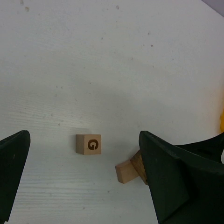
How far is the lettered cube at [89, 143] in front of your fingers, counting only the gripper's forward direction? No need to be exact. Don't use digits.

Seven centimetres.

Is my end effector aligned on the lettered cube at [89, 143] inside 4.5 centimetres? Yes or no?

No.

